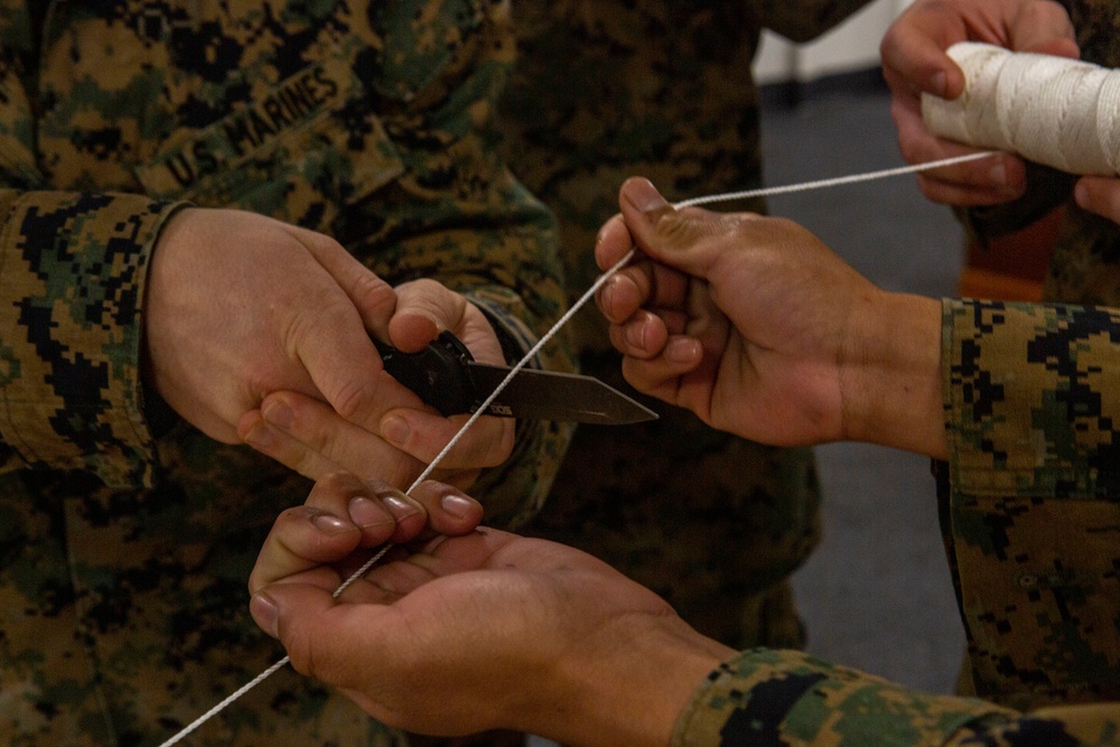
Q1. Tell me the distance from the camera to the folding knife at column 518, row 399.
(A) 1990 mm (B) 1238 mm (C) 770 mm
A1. C

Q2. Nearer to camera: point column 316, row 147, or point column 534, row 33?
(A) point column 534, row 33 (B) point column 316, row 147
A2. B

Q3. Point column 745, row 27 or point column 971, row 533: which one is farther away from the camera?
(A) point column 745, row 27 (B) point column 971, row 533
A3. A

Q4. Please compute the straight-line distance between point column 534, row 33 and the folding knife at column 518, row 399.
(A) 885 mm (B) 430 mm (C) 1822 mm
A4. B

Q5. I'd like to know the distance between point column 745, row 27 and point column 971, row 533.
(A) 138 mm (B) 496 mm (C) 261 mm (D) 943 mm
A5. B

